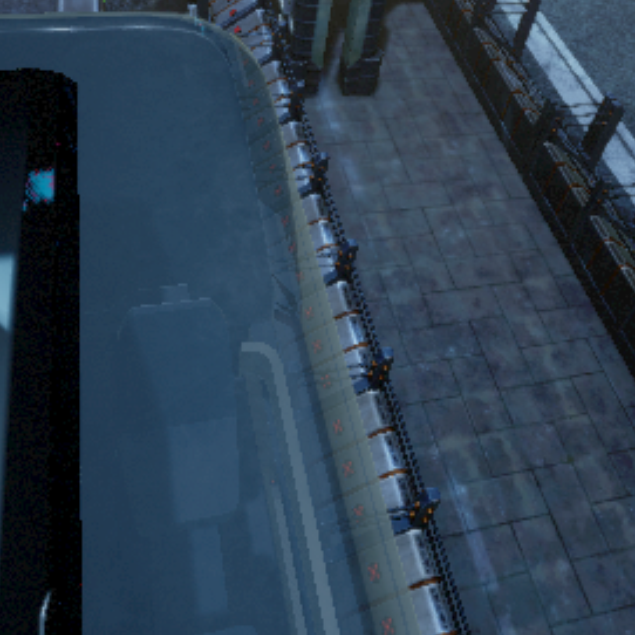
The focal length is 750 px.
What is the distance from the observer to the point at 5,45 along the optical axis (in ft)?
10.4

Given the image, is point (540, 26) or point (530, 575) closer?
point (530, 575)

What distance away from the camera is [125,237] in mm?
4442

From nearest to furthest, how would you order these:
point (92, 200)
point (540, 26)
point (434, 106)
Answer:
1. point (92, 200)
2. point (434, 106)
3. point (540, 26)

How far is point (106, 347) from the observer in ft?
13.9

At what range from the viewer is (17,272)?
6.49ft

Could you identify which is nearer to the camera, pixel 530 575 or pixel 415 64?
pixel 530 575

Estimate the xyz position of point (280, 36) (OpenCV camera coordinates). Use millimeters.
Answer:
(-486, -3637, 9120)

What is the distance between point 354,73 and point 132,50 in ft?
23.5

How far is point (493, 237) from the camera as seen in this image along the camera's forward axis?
30.2 feet

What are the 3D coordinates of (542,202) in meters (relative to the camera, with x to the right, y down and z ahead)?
(2.89, -1.52, 9.46)

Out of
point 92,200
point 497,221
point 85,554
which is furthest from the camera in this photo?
point 497,221

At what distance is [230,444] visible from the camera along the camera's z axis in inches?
138

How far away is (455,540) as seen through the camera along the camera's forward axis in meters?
7.23

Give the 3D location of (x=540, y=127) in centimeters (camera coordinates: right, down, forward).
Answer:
(283, -244, 918)

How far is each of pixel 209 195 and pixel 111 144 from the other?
69 centimetres

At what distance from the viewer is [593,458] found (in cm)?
780

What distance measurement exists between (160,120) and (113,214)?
75cm

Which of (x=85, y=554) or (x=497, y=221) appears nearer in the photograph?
(x=85, y=554)

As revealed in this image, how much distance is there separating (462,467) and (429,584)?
1.55 metres

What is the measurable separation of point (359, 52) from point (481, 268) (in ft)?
11.0

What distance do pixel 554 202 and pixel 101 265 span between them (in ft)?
21.0

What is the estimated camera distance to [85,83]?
11.2ft
